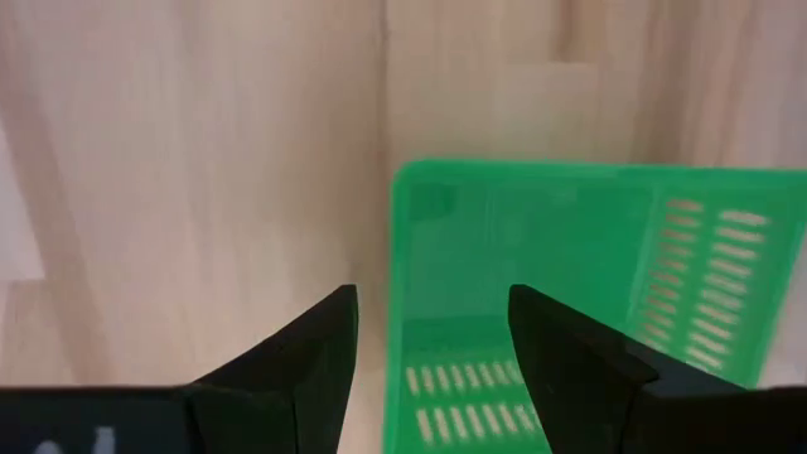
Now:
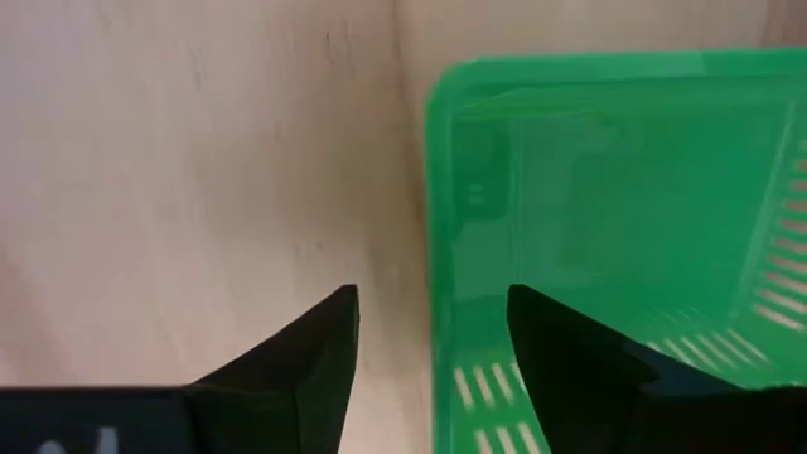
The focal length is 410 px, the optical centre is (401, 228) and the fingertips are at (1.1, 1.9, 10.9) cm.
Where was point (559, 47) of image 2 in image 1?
[493, 138]
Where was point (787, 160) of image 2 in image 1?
[657, 228]
